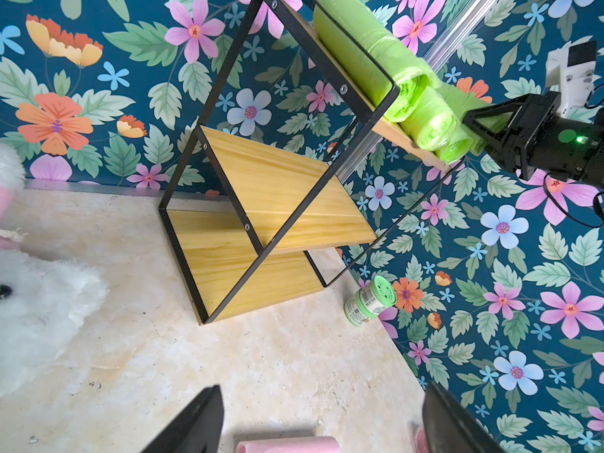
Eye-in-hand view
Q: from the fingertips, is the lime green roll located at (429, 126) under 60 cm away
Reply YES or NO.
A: YES
